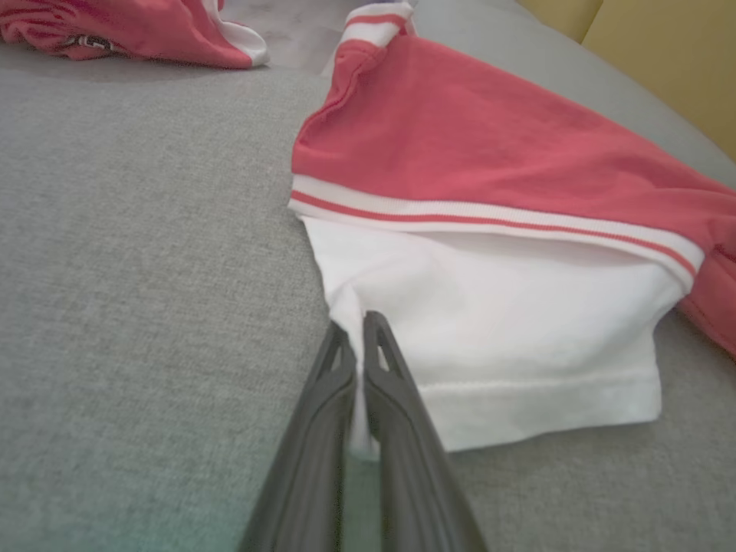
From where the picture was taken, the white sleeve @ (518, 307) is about 13 centimetres away.
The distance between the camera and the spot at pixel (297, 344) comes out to 12 centimetres.
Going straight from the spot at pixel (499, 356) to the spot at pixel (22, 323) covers 14 centimetres.
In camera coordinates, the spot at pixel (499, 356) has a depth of 11 centimetres.
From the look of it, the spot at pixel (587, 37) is 130 centimetres from the camera.
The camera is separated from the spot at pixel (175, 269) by 13 centimetres.
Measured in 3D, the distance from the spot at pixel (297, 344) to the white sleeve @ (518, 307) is 7 centimetres.
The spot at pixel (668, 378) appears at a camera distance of 15 centimetres.
